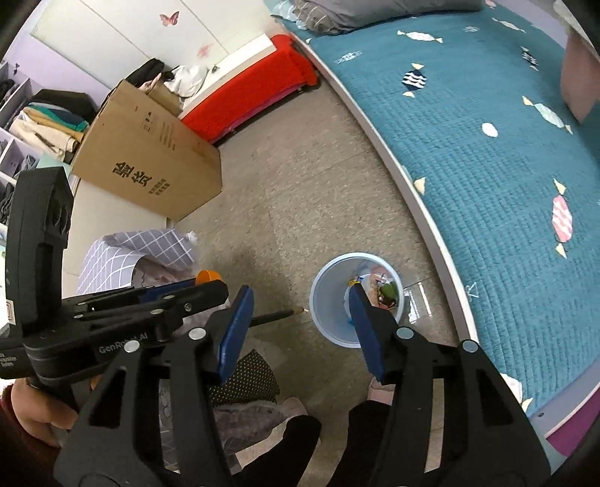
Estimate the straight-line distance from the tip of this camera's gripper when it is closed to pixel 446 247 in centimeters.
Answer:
35.4

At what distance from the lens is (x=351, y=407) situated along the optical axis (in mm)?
666

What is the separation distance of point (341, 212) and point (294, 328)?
502 millimetres

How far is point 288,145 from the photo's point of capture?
1154mm

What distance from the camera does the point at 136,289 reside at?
146 millimetres

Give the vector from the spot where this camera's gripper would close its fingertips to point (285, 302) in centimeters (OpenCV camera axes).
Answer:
(-6.6, 25.4, 78.0)

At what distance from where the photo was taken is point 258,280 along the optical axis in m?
0.99

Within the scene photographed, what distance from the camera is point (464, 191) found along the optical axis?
34.9 centimetres

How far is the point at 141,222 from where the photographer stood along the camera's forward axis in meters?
1.13

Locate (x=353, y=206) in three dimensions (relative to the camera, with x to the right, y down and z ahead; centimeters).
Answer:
(21.0, -9.7, 90.6)

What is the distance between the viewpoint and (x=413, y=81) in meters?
0.47

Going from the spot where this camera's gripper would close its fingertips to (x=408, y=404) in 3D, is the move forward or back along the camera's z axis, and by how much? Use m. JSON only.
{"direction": "back", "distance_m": 0.084}

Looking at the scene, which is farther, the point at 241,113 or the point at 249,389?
the point at 241,113

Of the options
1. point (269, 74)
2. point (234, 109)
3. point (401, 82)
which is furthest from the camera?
point (234, 109)

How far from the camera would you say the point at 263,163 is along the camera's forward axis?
1.19 meters

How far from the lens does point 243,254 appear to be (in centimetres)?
106.8

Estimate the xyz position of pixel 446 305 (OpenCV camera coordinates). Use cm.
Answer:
(49.6, 25.5, 64.7)

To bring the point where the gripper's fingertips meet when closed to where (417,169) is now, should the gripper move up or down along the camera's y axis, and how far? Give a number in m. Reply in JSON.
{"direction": "up", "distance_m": 0.160}

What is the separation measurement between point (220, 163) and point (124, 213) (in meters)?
0.68

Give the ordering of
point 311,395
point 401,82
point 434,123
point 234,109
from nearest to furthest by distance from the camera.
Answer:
point 434,123, point 401,82, point 311,395, point 234,109

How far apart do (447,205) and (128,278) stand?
21.60 inches

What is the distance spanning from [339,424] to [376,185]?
982mm

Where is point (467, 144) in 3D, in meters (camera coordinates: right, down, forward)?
(0.349, -0.183, 0.366)

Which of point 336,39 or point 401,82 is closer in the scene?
point 401,82

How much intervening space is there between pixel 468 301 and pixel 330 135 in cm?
96.3

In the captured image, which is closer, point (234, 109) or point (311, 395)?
point (311, 395)

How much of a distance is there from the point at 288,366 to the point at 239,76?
141.2cm
